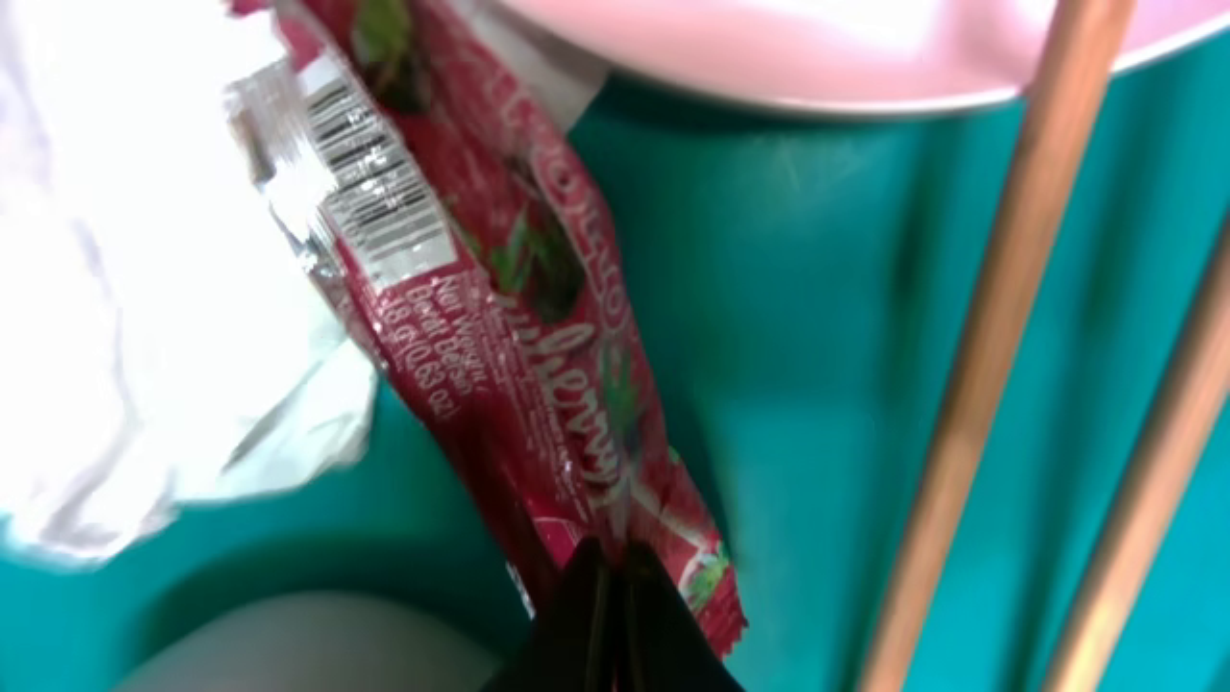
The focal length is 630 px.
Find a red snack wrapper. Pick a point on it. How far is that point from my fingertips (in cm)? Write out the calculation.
Where the fingertips would meet: at (611, 568), depth ~ 9.5 cm
Red snack wrapper: at (485, 281), depth ~ 8.4 cm
Forward = object depth - fingertip depth = 8.4 - 9.5 = -1.1 cm
Right of the fingertips ~ -1.7 cm
Down from the fingertips ~ -4.3 cm
Distance = sqrt(forward**2 + right**2 + down**2) = sqrt((-1.1)**2 + (-1.7)**2 + (-4.3)**2) = 4.8 cm
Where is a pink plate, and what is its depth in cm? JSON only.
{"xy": [821, 56], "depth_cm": 8.5}
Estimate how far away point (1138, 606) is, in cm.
12.6
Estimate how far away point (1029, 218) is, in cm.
8.1
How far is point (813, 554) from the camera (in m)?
0.13
